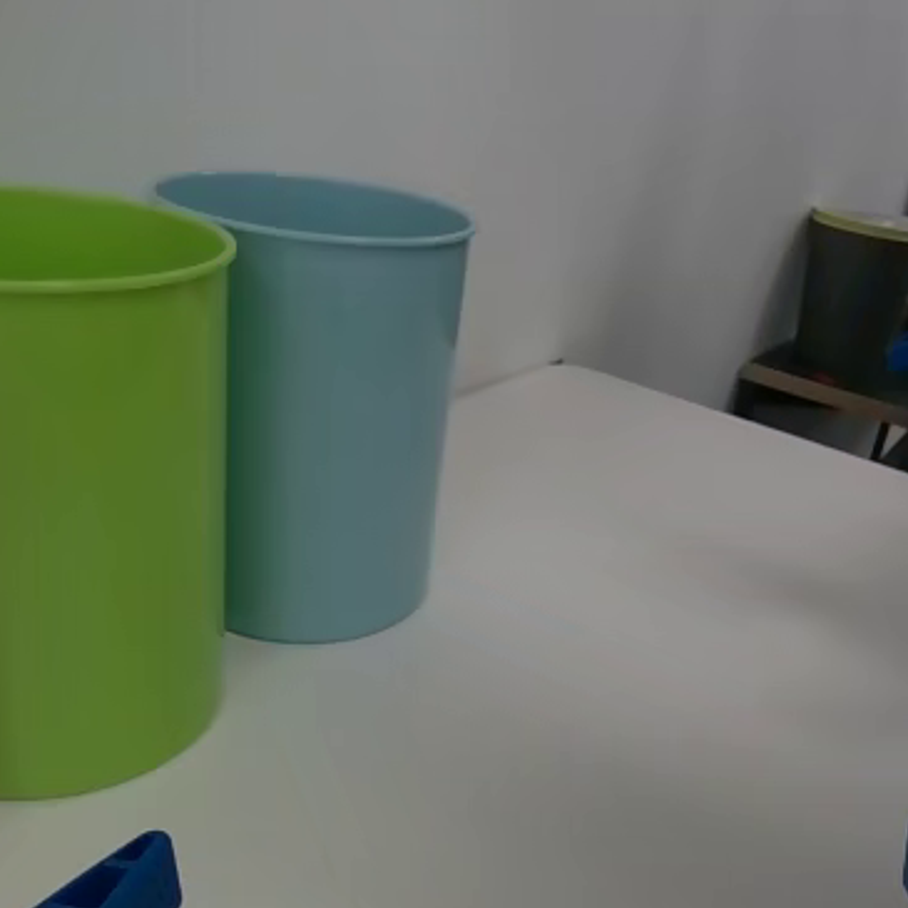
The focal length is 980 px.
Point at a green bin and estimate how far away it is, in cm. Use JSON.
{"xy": [93, 374], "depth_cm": 33.7}
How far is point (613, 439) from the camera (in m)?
0.88
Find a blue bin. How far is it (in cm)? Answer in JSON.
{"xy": [342, 339], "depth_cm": 45.7}
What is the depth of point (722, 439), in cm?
92.2
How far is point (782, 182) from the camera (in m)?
1.46
